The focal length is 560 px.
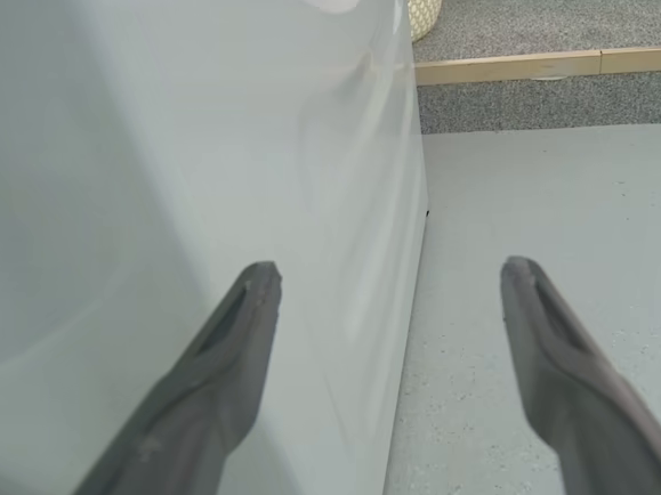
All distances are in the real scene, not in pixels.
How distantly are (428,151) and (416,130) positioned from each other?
0.23 metres

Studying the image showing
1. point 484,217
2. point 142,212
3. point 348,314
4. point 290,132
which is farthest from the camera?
point 484,217

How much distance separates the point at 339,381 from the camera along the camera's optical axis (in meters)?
0.33

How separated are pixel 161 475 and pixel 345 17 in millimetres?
313

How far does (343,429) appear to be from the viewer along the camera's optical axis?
346 mm

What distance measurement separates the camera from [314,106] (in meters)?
0.28

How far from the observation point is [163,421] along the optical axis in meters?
0.08

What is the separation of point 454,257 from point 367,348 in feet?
0.94

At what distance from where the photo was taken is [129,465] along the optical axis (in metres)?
0.07

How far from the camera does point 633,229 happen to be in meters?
0.63

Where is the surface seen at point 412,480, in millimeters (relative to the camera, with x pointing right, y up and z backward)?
(66, -186, -465)

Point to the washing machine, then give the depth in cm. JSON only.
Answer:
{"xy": [63, 130], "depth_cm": 15.5}

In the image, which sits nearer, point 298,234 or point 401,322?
point 298,234

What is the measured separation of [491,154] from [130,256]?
27.78 inches

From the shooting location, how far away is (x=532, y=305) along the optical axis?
92mm

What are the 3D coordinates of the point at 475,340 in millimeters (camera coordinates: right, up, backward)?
(143, -92, -557)

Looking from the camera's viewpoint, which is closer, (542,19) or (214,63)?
(214,63)

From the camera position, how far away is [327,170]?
30.4 centimetres
